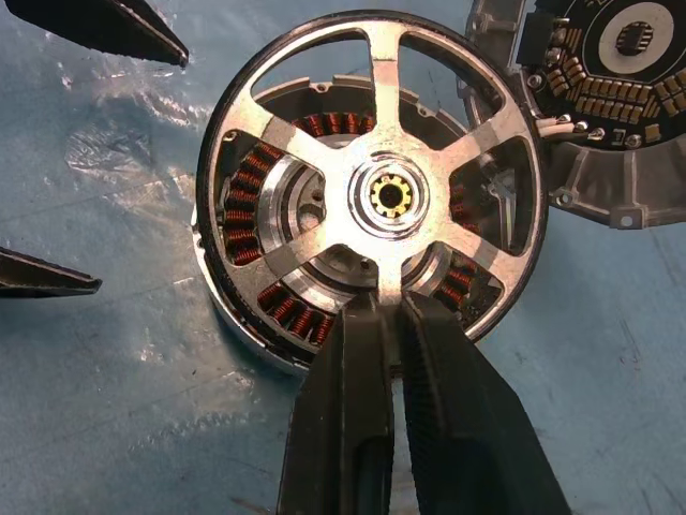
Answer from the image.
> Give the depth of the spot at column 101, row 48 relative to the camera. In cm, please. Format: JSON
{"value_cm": 13.2}
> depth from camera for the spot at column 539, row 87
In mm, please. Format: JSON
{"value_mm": 123}
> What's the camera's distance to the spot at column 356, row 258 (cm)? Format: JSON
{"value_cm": 10.9}
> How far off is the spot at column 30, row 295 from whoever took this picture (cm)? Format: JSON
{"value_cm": 9.8}
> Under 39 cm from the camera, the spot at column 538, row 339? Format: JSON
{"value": true}
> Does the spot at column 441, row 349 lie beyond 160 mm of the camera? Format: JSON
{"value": false}
